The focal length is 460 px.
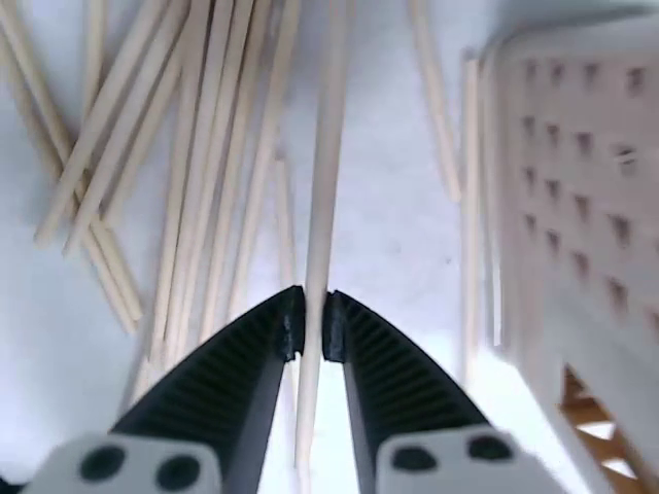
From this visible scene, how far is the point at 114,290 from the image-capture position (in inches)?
7.29

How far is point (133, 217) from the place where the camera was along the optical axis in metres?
0.176

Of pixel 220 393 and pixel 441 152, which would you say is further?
pixel 441 152

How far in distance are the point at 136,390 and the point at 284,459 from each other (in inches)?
2.96

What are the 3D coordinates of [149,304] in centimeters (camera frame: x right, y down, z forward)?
(-7.6, 2.3, 19.0)

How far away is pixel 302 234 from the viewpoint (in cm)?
18.0

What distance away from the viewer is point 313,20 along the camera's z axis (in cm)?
15.5

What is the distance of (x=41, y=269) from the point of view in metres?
0.181

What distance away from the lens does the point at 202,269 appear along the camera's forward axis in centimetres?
18.3

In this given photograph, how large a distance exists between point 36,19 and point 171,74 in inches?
1.81

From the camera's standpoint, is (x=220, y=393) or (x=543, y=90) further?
(x=543, y=90)

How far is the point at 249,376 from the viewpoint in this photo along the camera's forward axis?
0.326ft

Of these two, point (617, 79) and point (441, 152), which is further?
point (441, 152)

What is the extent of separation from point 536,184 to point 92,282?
6.55 inches

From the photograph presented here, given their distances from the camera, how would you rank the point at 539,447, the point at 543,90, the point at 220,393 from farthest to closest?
1. the point at 539,447
2. the point at 543,90
3. the point at 220,393

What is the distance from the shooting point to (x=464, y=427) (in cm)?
8.5

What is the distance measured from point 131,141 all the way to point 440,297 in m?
0.133

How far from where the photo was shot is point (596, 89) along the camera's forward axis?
0.105 metres

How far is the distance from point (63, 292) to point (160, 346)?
0.043 m

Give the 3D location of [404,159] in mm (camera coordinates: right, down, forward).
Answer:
(25, -33, 173)

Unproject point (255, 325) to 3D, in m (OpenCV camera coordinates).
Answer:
(-0.021, 0.020, 0.118)

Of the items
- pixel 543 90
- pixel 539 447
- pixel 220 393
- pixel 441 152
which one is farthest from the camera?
pixel 539 447

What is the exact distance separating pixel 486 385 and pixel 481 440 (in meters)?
0.141
